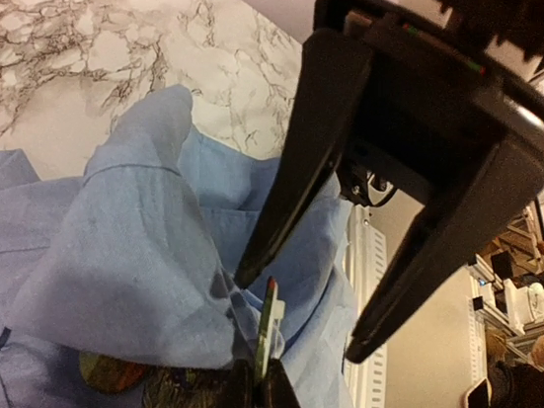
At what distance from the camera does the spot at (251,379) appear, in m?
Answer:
0.077m
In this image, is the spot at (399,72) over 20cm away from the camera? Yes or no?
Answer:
no
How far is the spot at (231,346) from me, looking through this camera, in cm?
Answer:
9.8cm
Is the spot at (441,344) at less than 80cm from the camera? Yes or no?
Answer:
yes
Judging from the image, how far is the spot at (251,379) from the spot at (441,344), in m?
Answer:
0.520m
